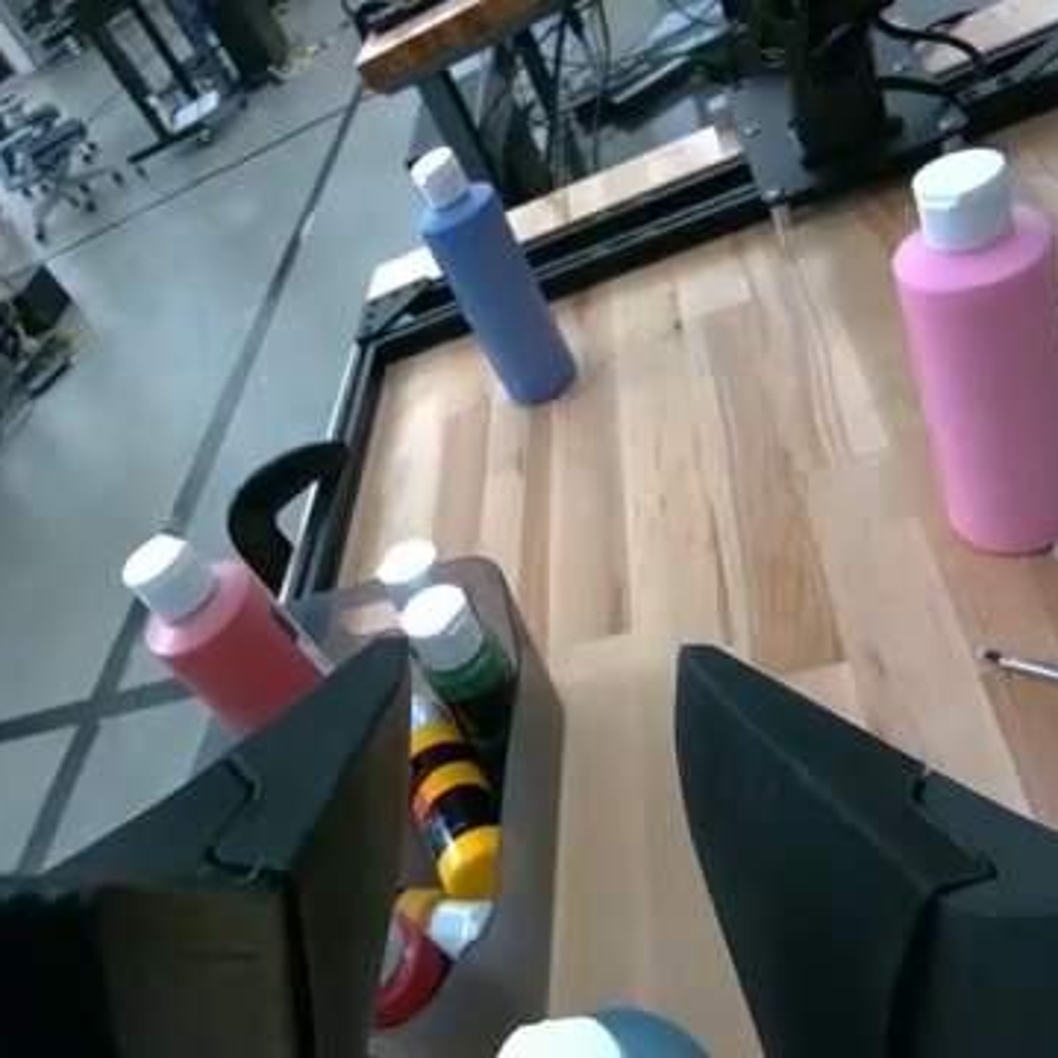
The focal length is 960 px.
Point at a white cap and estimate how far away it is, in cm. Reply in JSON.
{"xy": [962, 186], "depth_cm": 30.0}
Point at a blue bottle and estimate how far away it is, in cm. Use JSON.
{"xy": [465, 230], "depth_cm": 54.9}
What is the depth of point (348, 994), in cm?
7.6
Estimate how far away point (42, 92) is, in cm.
624.5
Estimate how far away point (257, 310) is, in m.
3.44
